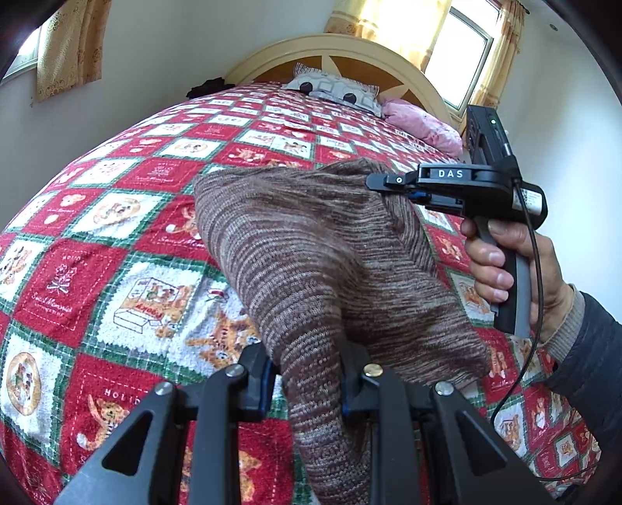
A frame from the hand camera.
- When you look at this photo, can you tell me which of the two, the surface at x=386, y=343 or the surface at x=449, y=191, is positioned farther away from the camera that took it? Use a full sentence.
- When the surface at x=386, y=343 and the surface at x=449, y=191 are compared by camera distance, the farther is the surface at x=449, y=191.
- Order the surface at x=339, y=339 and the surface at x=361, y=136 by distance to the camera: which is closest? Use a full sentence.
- When the surface at x=339, y=339 and the surface at x=361, y=136 are compared by distance to the camera, the closer is the surface at x=339, y=339.
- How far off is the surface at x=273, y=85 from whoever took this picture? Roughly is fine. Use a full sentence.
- The distance from the camera to the surface at x=273, y=85 is 123 cm.
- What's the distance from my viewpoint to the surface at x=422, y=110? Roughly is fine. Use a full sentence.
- The camera is separated from the surface at x=422, y=110 by 121 cm.
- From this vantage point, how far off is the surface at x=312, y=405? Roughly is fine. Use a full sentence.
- The distance from the camera to the surface at x=312, y=405 comes out to 7 cm.
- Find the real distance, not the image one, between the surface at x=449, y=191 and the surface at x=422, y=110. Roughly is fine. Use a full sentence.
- Measured in 3D, the distance from the surface at x=449, y=191 to the surface at x=422, y=110 is 159 cm.
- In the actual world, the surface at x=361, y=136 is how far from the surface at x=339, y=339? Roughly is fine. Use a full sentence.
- Going straight from the surface at x=361, y=136 to the surface at x=339, y=339 covers 75 cm.
